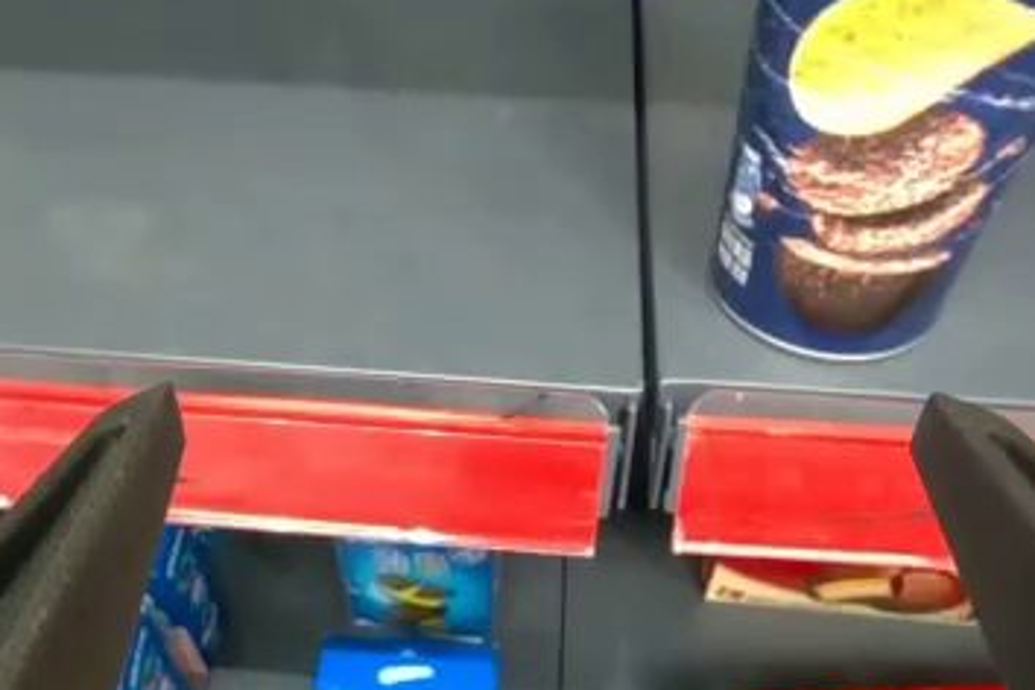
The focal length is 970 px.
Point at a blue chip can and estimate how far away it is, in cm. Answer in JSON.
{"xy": [931, 21], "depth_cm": 20.7}
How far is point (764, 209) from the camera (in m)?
0.259
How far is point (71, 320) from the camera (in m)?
0.281
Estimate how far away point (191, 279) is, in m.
0.294
